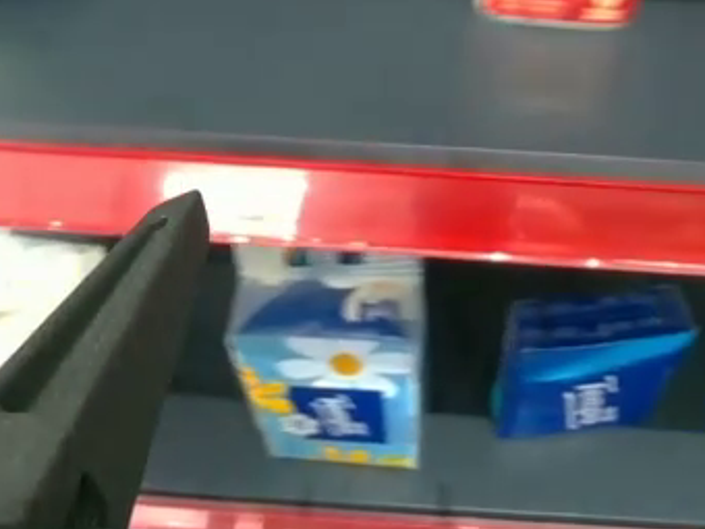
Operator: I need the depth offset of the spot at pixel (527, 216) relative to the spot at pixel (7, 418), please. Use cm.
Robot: 20.1 centimetres
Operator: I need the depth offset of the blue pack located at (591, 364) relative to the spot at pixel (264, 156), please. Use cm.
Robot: 25.1 centimetres
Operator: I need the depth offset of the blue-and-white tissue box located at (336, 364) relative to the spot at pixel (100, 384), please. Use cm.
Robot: 42.9 centimetres
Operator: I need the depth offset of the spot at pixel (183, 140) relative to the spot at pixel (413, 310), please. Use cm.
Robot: -20.0 centimetres
